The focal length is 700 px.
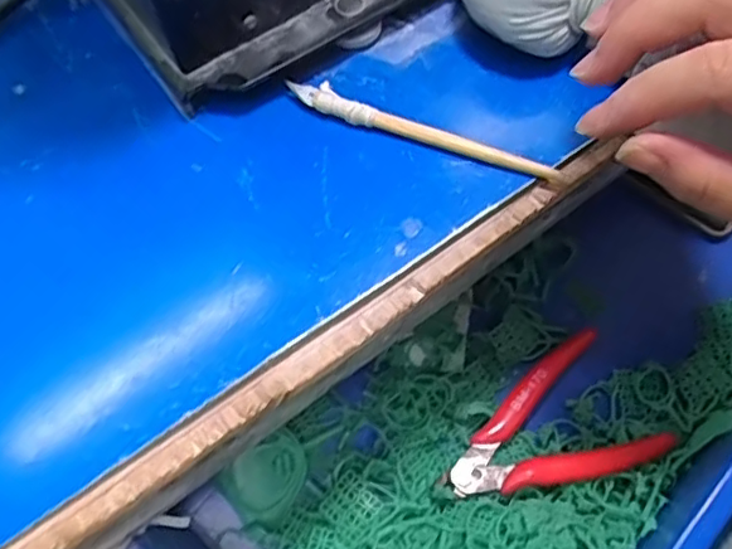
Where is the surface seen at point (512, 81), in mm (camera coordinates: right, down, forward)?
(61, -80, 289)

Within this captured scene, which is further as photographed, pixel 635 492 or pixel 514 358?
pixel 514 358

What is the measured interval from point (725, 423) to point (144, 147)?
30.5 centimetres

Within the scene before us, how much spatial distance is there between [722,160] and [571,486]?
0.671ft

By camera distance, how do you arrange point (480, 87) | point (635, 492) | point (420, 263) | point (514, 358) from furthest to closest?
point (514, 358), point (635, 492), point (480, 87), point (420, 263)

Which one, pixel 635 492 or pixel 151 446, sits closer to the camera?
pixel 151 446

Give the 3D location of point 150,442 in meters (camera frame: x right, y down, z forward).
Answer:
(-0.070, 0.055, 0.233)

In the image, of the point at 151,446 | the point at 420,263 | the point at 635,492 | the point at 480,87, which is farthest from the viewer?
the point at 635,492

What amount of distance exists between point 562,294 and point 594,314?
0.021 m

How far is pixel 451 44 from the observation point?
298 millimetres

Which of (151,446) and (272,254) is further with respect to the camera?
(272,254)

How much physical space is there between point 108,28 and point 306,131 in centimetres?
10.6

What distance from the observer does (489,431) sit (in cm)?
36.7

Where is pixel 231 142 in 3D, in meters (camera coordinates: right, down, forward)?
(-0.053, -0.052, 0.283)

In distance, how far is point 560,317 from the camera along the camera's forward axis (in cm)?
39.7

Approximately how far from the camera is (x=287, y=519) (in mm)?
347

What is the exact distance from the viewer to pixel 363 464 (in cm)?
35.6

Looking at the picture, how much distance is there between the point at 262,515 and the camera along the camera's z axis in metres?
0.349

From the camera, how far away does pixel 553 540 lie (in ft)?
1.078

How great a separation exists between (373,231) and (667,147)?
0.348 ft

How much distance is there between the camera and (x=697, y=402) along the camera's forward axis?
37.1 centimetres

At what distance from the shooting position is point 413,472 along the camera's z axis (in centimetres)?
35.8
